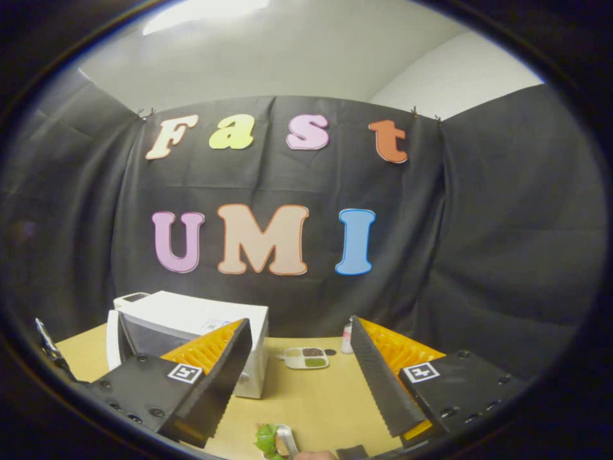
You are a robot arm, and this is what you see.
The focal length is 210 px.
**Depth to point (262, 268), please.**
Roughly 77.8 centimetres.

**Find the depth of point (171, 274).**
Roughly 74.3 centimetres.

**From where this photo was taken, how far away is point (246, 100)?**
Roughly 81.0 centimetres.

**What's the distance to point (328, 331) from the camera position?**
Roughly 79.7 centimetres.

**Any idea how far point (424, 195) is from point (177, 198)?**
Roughly 111.3 centimetres.

**What distance is point (177, 198) from the camera at?**
Roughly 75.7 centimetres.

**Point (424, 195) — depth?**
Roughly 81.6 centimetres.

